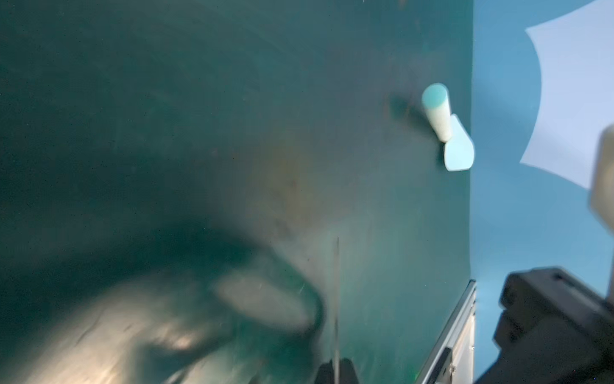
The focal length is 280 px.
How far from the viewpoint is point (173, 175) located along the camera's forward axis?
0.406ft

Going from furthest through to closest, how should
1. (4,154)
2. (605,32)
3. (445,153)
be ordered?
1. (605,32)
2. (445,153)
3. (4,154)

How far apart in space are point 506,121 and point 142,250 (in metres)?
0.594

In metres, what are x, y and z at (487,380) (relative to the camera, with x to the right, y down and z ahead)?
(0.062, 0.060, 0.088)

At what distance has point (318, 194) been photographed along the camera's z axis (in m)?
0.190

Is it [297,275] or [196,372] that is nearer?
[196,372]

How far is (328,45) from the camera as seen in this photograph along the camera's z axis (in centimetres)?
19.4

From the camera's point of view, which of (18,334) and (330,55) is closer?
(18,334)

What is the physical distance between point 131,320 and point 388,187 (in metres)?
0.215

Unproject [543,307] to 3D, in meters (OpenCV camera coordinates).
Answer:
(0.097, 0.044, 0.104)

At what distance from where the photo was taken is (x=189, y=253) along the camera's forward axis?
5.07 inches

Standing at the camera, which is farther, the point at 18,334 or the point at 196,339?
the point at 196,339

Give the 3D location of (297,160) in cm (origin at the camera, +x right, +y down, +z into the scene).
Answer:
(-0.5, -1.7, 17.5)

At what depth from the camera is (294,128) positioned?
0.173m

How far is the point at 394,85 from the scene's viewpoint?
0.267m

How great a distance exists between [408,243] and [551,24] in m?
0.436

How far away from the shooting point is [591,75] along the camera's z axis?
41.8cm

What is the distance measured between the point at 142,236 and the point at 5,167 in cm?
4.1

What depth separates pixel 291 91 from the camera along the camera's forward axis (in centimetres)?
17.0

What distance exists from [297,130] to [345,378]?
0.128 metres

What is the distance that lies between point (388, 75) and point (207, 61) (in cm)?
17.5

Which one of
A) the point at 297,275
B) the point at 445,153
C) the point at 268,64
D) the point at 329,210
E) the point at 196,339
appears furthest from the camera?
the point at 445,153

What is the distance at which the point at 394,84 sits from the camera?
26.5 cm
